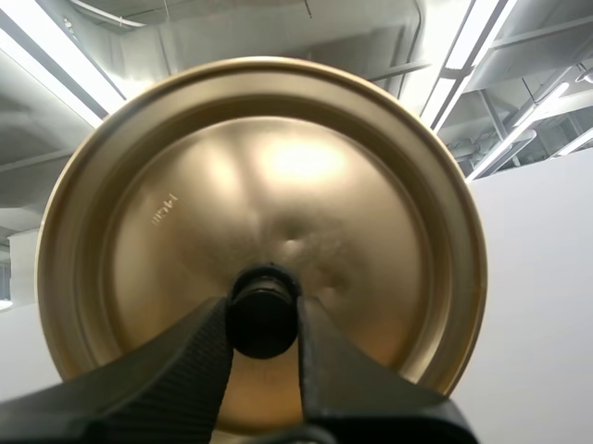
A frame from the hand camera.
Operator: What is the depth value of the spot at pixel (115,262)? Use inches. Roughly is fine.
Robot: ~6 inches
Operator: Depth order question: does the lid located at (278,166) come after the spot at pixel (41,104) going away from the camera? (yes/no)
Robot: no
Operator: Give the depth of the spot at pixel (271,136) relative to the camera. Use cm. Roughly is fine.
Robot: ~16 centimetres
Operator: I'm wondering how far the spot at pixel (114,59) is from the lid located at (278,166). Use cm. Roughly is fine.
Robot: ~243 centimetres
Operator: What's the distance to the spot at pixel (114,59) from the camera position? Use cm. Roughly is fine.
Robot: ~210 centimetres
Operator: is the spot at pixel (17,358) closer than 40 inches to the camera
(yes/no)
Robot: yes
